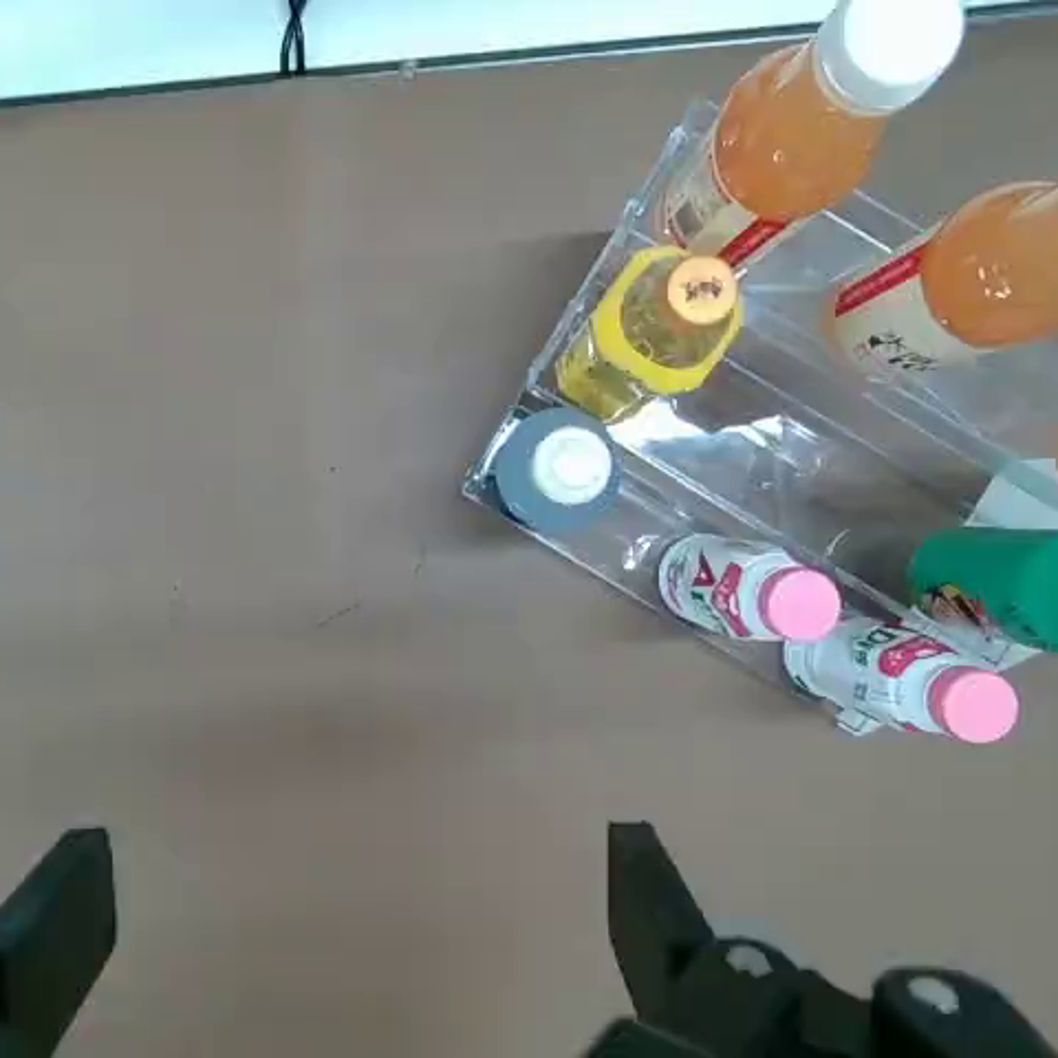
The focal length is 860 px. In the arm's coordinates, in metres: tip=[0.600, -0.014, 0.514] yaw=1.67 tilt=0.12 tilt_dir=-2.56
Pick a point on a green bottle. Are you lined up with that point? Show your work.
Green bottle: at (1037, 585)
Where the gripper would land: (443, 596)
Gap right in the picture ~ 0.311 m
Gap up in the picture ~ 0.020 m
Picture right, in the arm's axes = (cos(yaw), sin(yaw)) = (cos(1.67), sin(1.67)) = (-0.099, 0.995)
Picture up, in the arm's axes = (-sin(yaw), cos(yaw)) = (-0.995, -0.099)
Move = gap right * picture right + gap up * picture up = 0.311 * (-0.099, 0.995) + 0.020 * (-0.995, -0.099) = (-0.051, 0.307) m
New position = tip + move = (0.600, -0.014) + (-0.051, 0.307) = (0.549, 0.293) m
Distance to move = sqrt((-0.051)**2 + 0.307**2) = 0.311 m
Lined up (within 0.02 m)? 0.311 >= 0.02, so no
